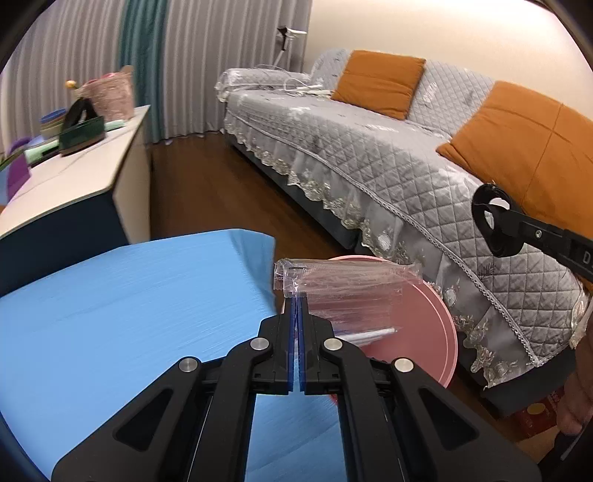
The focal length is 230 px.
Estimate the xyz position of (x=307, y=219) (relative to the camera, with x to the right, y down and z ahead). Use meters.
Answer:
(0.042, -0.091, 0.905)

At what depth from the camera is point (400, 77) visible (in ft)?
2.78

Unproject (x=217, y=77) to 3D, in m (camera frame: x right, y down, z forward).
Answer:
(-0.694, -1.426, 1.508)

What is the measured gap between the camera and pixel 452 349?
23.2 centimetres

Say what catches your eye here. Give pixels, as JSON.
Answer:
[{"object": "flimsy clear wrapper", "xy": [345, 293]}]

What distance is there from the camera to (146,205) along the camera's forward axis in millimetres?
507

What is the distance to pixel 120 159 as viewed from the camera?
251 millimetres

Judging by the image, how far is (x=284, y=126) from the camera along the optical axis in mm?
780

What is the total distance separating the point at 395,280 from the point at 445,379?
190 millimetres

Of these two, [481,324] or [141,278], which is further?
[481,324]

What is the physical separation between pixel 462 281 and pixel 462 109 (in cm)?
88.6

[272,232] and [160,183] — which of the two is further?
[160,183]

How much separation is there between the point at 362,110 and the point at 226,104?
3.007 feet

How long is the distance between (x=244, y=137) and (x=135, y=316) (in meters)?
1.16

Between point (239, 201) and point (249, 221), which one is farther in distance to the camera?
point (239, 201)

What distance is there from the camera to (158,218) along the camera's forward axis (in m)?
0.81

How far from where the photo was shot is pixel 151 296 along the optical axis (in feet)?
0.68

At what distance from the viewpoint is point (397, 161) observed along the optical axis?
449 millimetres
